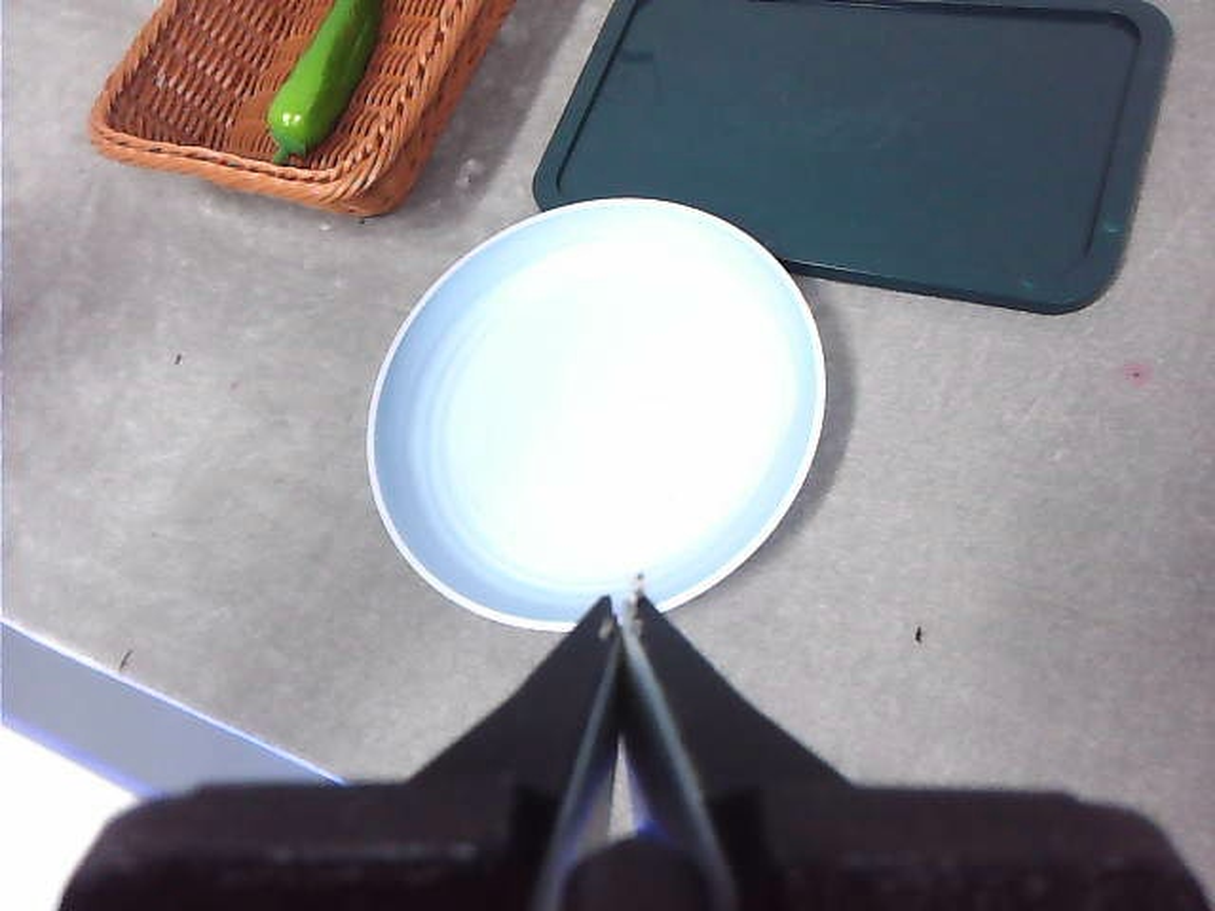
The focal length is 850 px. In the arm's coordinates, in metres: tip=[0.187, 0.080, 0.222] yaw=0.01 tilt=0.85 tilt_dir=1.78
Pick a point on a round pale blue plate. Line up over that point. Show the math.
Round pale blue plate: pixel (598, 409)
Going straight down, the gripper lands at: (748, 791)
Gap right in the image ~ -0.057 m
Gap up in the image ~ 0.159 m
Image right, in the arm's axes = (cos(yaw), sin(yaw)) = (cos(0.01), sin(0.01)) = (1.000, 0.010)
Image up, in the arm's axes = (-sin(yaw), cos(yaw)) = (-0.010, 1.000)
Move = gap right * image right + gap up * image up = -0.057 * (1.000, 0.010) + 0.159 * (-0.010, 1.000) = (-0.059, 0.158) m
New position = tip + move = (0.187, 0.080) + (-0.059, 0.158) = (0.128, 0.238) m
Length of the move = sqrt((-0.059)**2 + 0.158**2) = 0.169 m
Lined up before moving (within 0.02 m)? 0.169 >= 0.02, so no
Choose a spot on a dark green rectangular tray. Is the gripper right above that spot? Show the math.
Dark green rectangular tray: pixel (866, 143)
Going straight down, the gripper lands at: (748, 791)
Gap right in the image ~ 0.070 m
Gap up in the image ~ 0.275 m
Image right, in the arm's axes = (cos(yaw), sin(yaw)) = (cos(0.01), sin(0.01)) = (1.000, 0.010)
Image up, in the arm's axes = (-sin(yaw), cos(yaw)) = (-0.010, 1.000)
Move = gap right * image right + gap up * image up = 0.070 * (1.000, 0.010) + 0.275 * (-0.010, 1.000) = (0.067, 0.276) m
New position = tip + move = (0.187, 0.080) + (0.067, 0.276) = (0.254, 0.356) m
Length of the move = sqrt(0.067**2 + 0.276**2) = 0.284 m
Lined up (within 0.02 m)? 0.284 >= 0.02, so no
